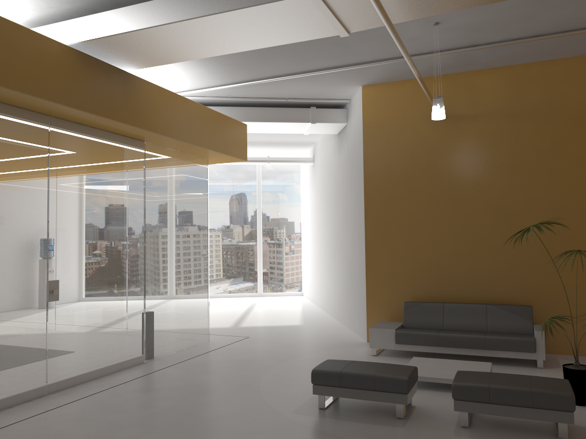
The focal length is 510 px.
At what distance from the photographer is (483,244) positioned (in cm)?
810

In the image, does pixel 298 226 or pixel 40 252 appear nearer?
pixel 40 252

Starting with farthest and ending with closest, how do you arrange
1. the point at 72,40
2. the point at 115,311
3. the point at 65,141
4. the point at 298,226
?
the point at 298,226 → the point at 115,311 → the point at 65,141 → the point at 72,40

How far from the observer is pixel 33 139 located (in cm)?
585

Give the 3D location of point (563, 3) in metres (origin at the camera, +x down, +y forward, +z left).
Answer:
(-2.54, 5.96, -3.17)

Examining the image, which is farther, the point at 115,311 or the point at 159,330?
the point at 159,330

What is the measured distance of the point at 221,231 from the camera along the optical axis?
16.6 meters

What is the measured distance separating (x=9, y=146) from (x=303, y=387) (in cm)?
431

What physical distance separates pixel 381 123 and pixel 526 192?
2.62 meters

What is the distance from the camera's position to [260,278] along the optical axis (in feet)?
54.5

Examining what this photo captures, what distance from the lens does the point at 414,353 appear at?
7828mm

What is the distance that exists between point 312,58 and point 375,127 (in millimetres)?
1894

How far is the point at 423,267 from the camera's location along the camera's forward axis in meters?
8.46

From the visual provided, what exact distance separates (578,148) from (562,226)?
47.2 inches

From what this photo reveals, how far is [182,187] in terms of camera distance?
8.46 metres

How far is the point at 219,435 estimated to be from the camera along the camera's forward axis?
4578 millimetres

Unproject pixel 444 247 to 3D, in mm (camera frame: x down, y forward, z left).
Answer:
(465, 8328, -2484)

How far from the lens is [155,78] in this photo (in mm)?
8424

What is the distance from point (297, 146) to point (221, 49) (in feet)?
27.9

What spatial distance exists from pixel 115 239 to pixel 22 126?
1.95 m

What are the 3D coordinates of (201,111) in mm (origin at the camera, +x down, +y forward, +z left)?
(-1746, 8171, 1470)

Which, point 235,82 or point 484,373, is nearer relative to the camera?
point 484,373

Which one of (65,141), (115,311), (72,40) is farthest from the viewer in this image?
(115,311)
